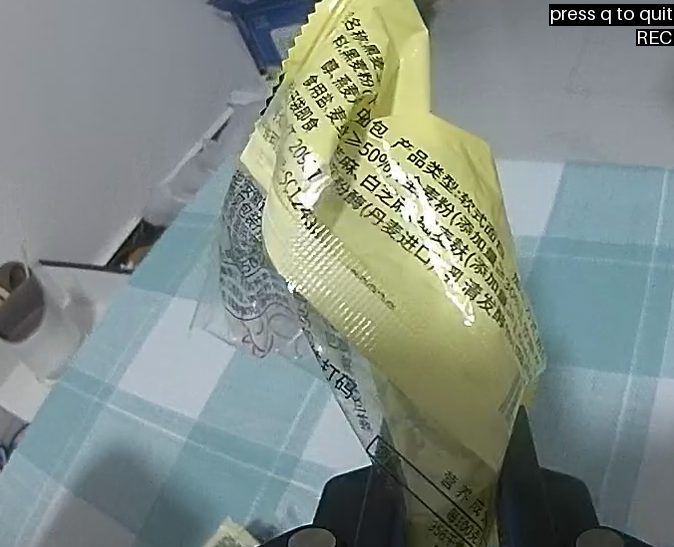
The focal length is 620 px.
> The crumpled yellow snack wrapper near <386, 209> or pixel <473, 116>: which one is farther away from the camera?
pixel <473, 116>
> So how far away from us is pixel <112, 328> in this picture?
roughly 0.40 metres
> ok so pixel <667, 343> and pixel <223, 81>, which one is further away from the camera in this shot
pixel <223, 81>
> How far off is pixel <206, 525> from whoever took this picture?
roughly 0.27 metres
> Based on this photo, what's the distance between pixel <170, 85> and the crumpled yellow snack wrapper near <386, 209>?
roughly 1.26 metres
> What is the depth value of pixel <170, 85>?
roughly 1.23 metres
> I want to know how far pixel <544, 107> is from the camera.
roughly 1.09 metres
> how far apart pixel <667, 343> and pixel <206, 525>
roughly 0.23 metres
